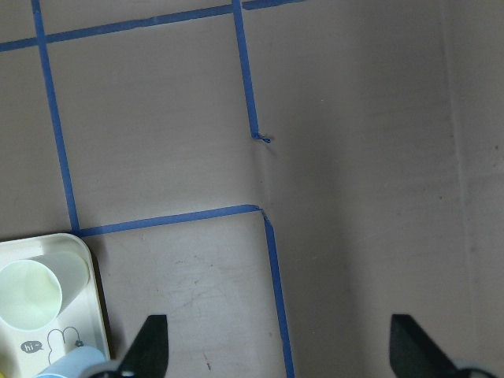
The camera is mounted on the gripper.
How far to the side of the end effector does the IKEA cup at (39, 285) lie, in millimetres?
289 left
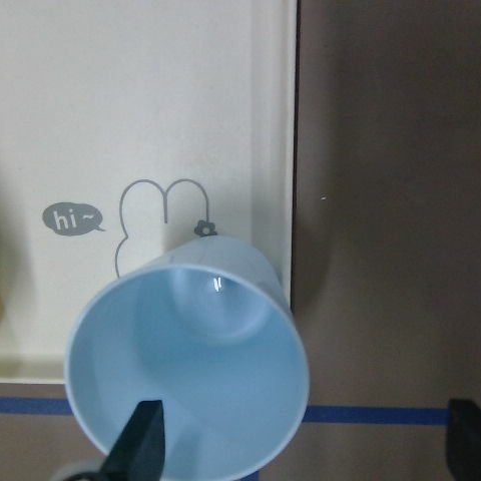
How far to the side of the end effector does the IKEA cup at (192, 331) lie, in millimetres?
53 left
